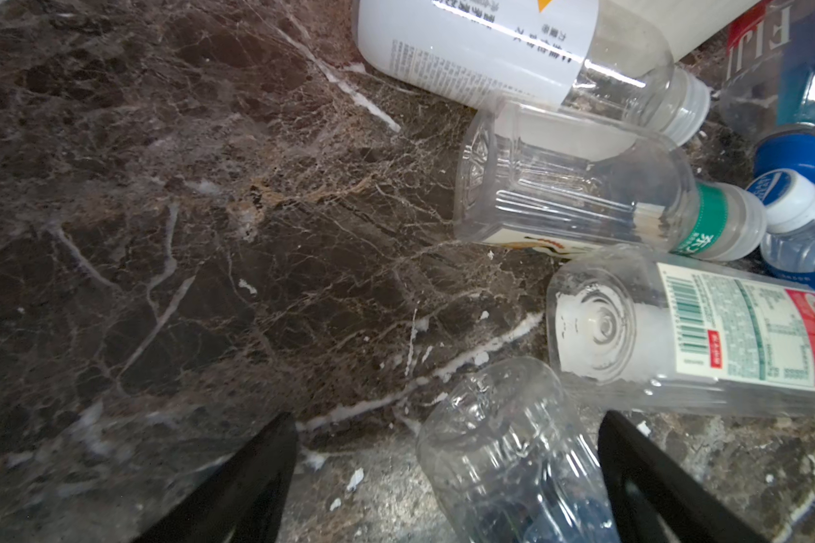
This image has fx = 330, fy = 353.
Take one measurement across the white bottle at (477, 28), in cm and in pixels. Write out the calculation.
True size: about 15.5 cm
Edge pixels: (355, 6), (673, 64)
Size in the image = sqrt((673 - 355)^2 + (64 - 6)^2) = 323 px
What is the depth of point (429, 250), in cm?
17.7
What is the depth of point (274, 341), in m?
0.152
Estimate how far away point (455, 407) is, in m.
0.160
